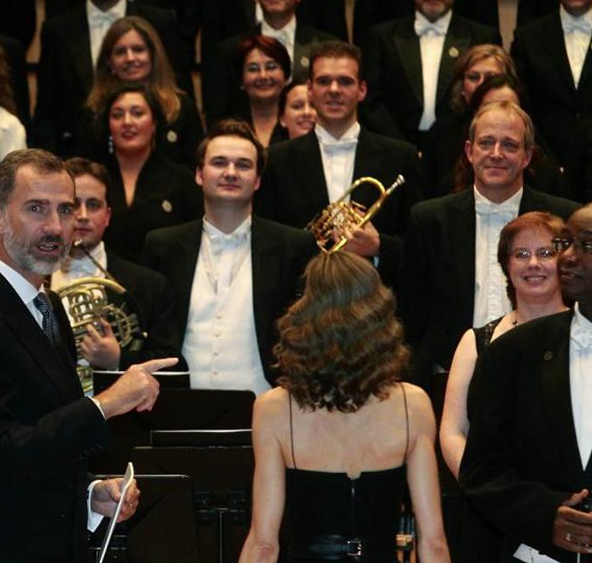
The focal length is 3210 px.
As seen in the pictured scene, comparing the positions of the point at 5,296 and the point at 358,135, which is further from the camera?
the point at 358,135

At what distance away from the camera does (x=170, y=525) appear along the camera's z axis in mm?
9138

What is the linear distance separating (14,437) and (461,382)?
2742 millimetres

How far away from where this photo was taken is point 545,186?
13032 millimetres

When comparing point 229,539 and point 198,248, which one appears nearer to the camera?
point 229,539

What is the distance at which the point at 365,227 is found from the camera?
1232 cm

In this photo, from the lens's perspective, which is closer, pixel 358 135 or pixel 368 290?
pixel 368 290

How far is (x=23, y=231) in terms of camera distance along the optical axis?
7470mm

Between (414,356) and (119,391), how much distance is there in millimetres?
4342

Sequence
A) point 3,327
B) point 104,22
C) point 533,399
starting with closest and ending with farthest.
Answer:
1. point 3,327
2. point 533,399
3. point 104,22

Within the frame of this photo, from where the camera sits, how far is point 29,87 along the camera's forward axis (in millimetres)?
18540

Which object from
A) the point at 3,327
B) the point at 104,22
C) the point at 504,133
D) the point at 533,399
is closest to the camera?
the point at 3,327

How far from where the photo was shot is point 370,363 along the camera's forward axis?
7.57 m

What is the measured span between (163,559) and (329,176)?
432 centimetres

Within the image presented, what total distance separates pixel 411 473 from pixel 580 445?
3.08 ft

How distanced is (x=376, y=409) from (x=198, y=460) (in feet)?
6.26

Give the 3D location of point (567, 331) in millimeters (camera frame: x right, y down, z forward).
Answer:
(733, 136, 8647)

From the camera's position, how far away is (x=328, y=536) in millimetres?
7618

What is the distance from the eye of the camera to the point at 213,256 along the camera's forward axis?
39.9 ft

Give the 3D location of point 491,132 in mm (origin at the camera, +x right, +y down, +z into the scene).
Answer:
(709, -541, 11627)

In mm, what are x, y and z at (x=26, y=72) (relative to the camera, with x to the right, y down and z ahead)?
(-1406, -1090, 16774)

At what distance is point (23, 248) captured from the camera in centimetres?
744

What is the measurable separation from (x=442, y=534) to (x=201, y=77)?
8897mm
